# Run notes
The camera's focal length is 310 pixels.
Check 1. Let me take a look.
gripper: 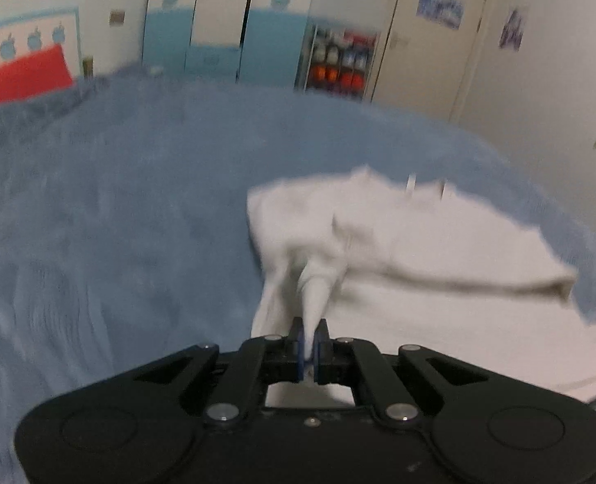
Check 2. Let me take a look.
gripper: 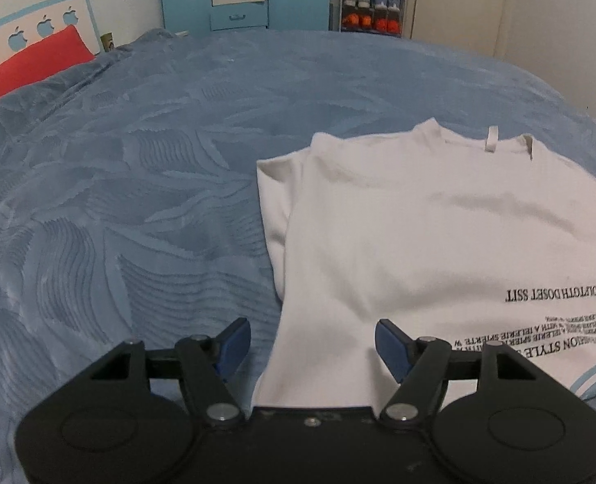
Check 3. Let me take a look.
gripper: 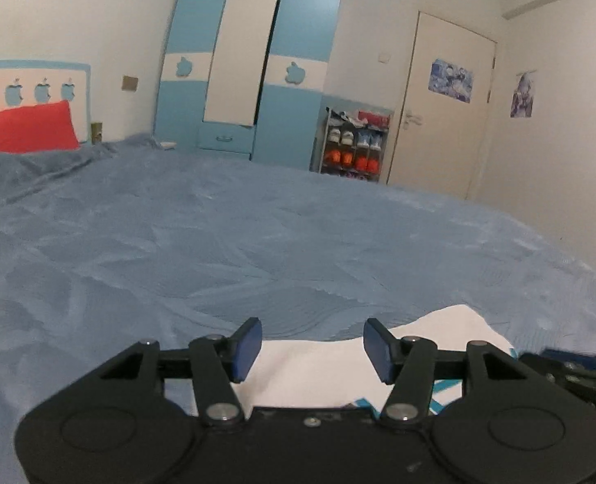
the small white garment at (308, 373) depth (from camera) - 22.6 centimetres
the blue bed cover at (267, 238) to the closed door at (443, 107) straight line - 249.2 centimetres
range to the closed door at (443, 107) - 225.6 centimetres
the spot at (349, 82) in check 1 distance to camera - 218.8 centimetres
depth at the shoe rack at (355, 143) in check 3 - 222.7 centimetres
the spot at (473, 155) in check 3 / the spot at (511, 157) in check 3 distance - 46.8 centimetres
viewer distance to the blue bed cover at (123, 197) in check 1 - 38.6 centimetres
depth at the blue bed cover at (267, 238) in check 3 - 47.8 centimetres
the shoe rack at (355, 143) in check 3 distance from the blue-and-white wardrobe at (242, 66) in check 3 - 102.1 centimetres
